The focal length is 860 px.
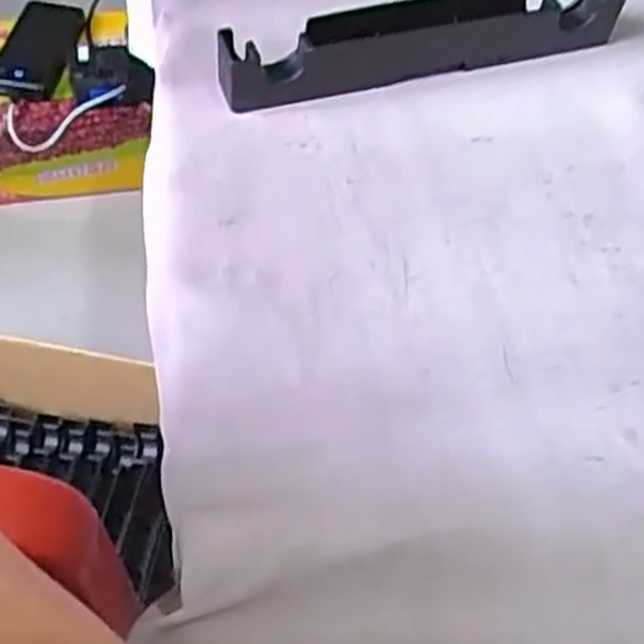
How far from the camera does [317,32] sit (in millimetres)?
392

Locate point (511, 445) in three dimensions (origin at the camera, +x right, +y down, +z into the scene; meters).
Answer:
(0.065, 0.043, 0.303)

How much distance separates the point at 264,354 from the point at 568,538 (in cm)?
12.1

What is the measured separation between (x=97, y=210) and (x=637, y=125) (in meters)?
0.834

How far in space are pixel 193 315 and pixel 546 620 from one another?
160mm

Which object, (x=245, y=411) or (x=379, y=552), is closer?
(x=379, y=552)

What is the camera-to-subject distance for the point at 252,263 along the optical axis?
0.344m

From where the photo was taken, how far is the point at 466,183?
38.0 cm

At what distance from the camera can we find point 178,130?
384mm

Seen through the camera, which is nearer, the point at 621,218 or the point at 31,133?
the point at 621,218

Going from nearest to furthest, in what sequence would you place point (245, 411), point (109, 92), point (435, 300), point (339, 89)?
point (245, 411) → point (435, 300) → point (339, 89) → point (109, 92)

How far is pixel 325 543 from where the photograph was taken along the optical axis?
0.878 feet

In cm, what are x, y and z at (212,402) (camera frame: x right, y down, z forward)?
(-3.9, 2.9, 30.9)

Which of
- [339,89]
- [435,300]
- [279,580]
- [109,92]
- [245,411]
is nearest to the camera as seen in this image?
[279,580]

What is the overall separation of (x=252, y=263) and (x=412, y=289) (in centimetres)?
6.4

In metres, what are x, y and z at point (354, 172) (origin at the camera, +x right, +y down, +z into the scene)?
(0.014, -0.066, 0.381)

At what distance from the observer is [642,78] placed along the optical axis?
0.433 meters

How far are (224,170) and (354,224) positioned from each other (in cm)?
6.3

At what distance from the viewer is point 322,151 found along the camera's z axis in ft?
1.263

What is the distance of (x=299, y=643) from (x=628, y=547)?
0.110 metres

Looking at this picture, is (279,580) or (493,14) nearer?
(279,580)

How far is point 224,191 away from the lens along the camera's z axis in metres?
0.364

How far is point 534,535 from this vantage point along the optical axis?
28.1cm
